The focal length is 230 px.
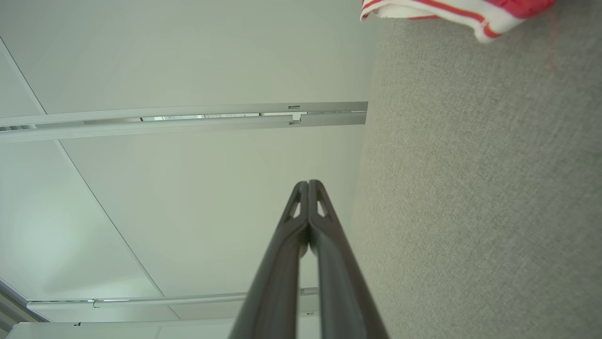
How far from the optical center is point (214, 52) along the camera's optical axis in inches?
22.79

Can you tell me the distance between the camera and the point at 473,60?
0.513ft

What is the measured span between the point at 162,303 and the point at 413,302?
1.377 meters

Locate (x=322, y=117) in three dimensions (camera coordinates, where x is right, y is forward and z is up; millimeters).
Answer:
(63, 681, 153)

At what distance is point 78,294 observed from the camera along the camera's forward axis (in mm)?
1119

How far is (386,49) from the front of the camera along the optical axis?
30.3 cm

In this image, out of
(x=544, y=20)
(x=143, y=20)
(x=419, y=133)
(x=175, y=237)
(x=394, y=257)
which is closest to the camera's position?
(x=544, y=20)

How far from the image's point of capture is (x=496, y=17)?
10.7 centimetres

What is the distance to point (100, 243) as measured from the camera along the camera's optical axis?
0.920 m

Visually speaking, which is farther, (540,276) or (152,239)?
(152,239)

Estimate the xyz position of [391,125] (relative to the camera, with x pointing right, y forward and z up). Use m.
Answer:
(0.111, 0.287, 0.054)

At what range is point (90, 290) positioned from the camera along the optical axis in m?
1.100

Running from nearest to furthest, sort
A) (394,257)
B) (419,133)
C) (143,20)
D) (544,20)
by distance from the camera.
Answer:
(544,20) < (419,133) < (394,257) < (143,20)

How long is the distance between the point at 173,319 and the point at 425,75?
1653 mm

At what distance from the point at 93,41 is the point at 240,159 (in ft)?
1.544

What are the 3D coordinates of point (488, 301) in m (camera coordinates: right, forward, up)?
(0.128, 0.153, -0.089)

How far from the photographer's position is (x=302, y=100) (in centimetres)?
65.8

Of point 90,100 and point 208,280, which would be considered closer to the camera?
point 90,100

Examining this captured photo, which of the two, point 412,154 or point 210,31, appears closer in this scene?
point 412,154

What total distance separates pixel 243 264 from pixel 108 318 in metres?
0.961

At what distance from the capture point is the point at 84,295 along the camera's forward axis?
3.691 feet

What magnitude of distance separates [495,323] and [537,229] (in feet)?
0.245

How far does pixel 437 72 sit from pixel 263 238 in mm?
861
